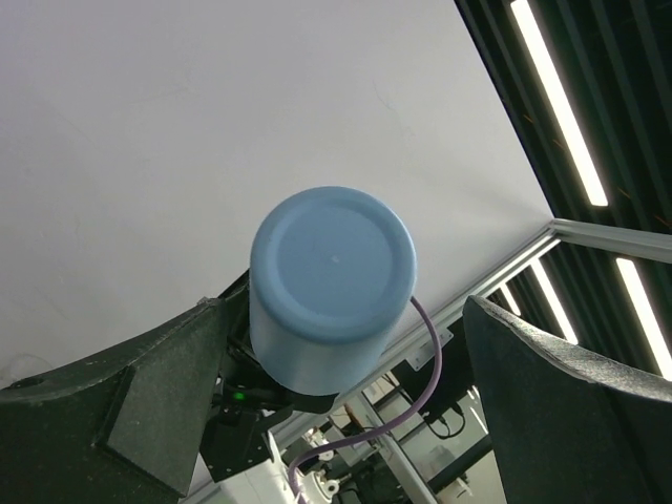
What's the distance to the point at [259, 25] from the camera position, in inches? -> About 24.6 in.
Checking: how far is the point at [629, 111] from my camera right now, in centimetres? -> That's 184.6 cm.
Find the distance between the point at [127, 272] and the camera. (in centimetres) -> 64.9 cm or so.
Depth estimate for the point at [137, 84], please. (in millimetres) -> 603 mm, roughly.
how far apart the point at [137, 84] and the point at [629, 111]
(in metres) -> Around 2.075 m.
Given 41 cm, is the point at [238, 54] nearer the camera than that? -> nope
